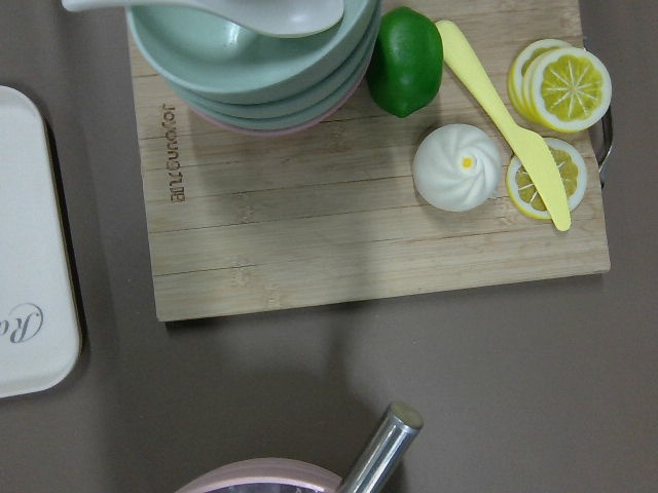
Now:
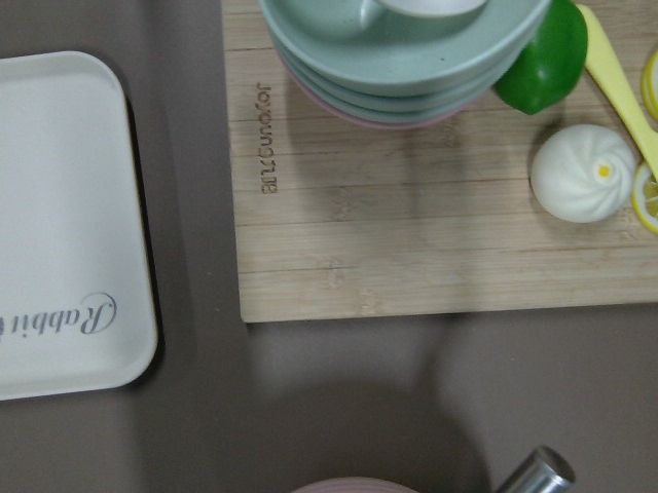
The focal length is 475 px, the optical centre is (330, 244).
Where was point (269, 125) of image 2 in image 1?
[175, 141]
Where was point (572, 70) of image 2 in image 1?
[430, 76]
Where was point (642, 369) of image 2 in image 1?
[535, 344]
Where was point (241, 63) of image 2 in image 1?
[147, 87]
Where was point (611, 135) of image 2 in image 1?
[474, 131]
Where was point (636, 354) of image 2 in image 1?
[528, 331]
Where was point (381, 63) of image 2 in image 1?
[254, 77]
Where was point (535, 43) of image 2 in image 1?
[395, 54]
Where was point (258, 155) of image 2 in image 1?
[166, 168]
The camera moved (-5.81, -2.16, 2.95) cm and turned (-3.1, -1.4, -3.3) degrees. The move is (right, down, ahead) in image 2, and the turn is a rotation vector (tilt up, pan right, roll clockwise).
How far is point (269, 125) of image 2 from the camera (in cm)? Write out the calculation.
In image 1: (175, 141)
Lens distortion: small
Corrected for the turn = (175, 141) rotated by (3.1, 1.4, 3.3) degrees = (193, 106)
Shift in x = 193 - 269 = -76 px
Pixels from centre = 193 - 330 = -137 px
Depth = (focal length · move right - pixels from centre · move ahead) / shift = (475 · (-5.81) - (-137) · 2.95) / (-76) = (-2759.75 - (-404.15)) / (-76) = -2355.6 / (-76) = 31.0 cm
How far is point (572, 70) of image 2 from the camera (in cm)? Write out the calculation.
In image 1: (430, 76)
Lens distortion: small
Corrected for the turn = (430, 76) rotated by (3.1, 1.4, 3.3) degrees = (455, 52)
Shift in x = 455 - 572 = -117 px
Pixels from centre = 455 - 330 = 125 px
Depth = (focal length · move right - pixels from centre · move ahead) / shift = (475 · (-5.81) - 125 · 2.95) / (-117) = (-2759.75 - 368.75) / (-117) = -3128.5 / (-117) = 26.7 cm
